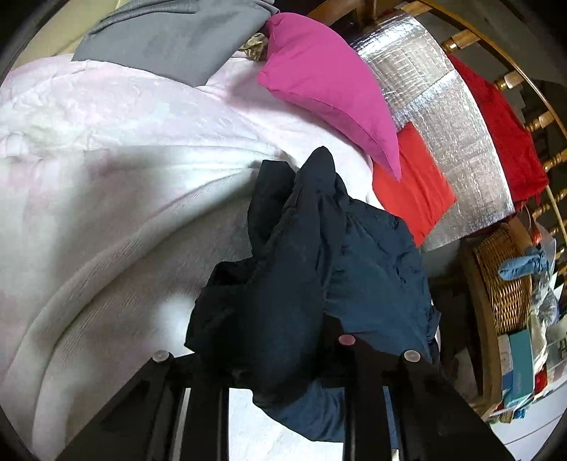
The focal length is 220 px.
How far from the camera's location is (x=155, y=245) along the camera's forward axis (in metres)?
0.132

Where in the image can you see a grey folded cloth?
[169, 39]

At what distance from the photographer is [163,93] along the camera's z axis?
7.99 inches

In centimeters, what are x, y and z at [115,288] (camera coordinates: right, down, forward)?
(-10.3, 2.8, 10.3)

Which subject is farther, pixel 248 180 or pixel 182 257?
pixel 248 180

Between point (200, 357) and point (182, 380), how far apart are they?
0.013 metres

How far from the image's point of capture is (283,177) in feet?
0.663

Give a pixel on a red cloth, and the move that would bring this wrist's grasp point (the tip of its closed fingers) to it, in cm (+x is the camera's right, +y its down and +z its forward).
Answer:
(411, 184), offset (45.1, -23.7, 52.1)

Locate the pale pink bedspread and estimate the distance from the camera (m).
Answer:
(106, 184), 0.120 m

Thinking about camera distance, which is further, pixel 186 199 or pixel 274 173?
pixel 274 173

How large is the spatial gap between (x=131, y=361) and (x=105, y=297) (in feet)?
0.137

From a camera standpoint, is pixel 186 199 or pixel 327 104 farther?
pixel 327 104

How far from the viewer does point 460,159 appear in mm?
613

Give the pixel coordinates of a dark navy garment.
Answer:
[308, 269]

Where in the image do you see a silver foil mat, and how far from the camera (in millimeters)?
[453, 134], 573 millimeters

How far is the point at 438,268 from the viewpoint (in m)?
0.928

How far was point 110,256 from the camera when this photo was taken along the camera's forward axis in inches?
4.12

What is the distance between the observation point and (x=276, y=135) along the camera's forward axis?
1.150 ft

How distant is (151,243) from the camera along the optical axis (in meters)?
0.130

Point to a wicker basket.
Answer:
(507, 279)

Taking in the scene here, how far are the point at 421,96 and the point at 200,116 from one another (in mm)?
794

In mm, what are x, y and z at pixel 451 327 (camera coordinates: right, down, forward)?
(830, 418, 770)

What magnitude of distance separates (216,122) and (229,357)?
27.8cm
